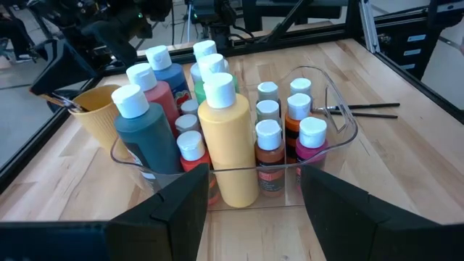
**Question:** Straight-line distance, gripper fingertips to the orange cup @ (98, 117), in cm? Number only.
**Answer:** 29.1

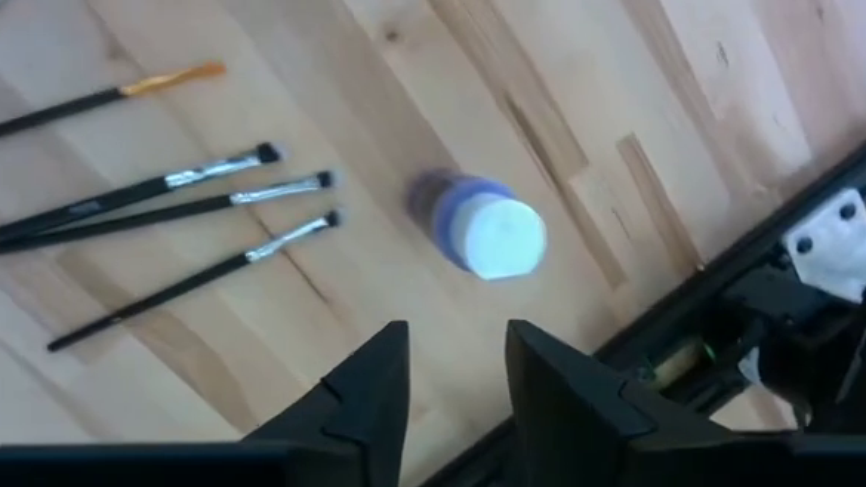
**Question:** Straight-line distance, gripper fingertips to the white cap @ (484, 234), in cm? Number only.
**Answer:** 4.9

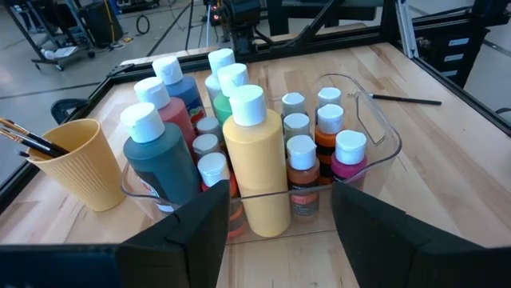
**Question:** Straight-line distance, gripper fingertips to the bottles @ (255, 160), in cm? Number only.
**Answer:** 10.0

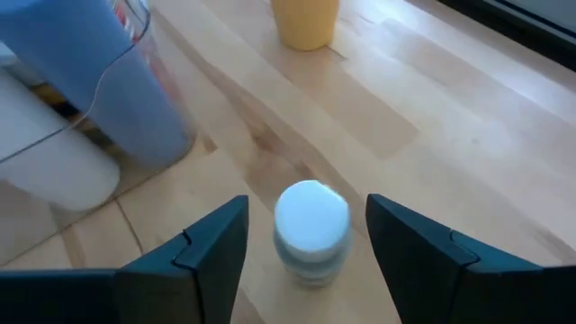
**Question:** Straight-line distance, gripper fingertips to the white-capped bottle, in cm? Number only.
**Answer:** 1.2

